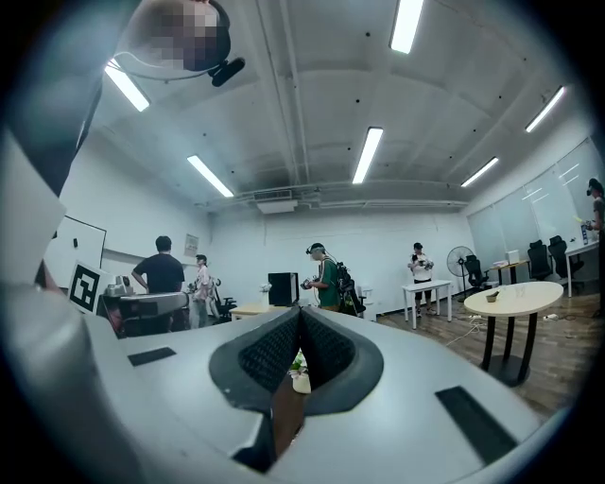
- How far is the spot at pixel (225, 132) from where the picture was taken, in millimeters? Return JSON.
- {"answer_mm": 1946}
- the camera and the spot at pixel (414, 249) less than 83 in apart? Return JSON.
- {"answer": false}
